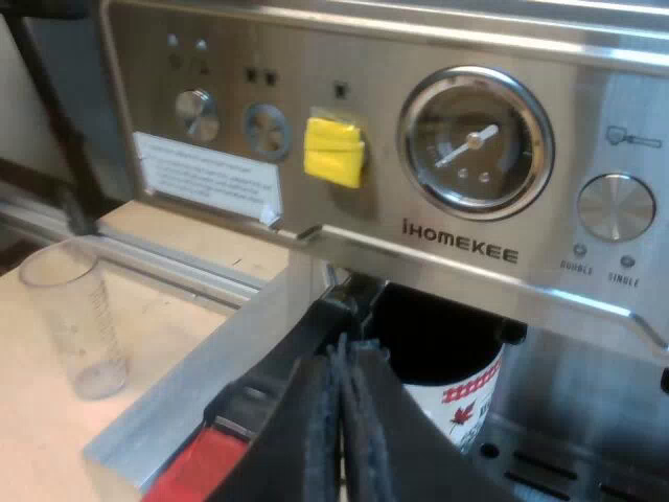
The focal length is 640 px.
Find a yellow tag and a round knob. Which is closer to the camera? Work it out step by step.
Yellow tag: pixel (335, 152), depth ~ 21.3 cm
Round knob: pixel (617, 206), depth ~ 18.3 cm
Compare the depths: 18.3 < 21.3
Answer: round knob
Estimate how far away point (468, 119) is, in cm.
19.1
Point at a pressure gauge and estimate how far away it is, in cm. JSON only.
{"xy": [476, 141], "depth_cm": 19.3}
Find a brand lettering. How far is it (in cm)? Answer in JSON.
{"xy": [461, 242], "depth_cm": 21.2}
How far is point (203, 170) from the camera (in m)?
0.26
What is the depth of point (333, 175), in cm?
21.7
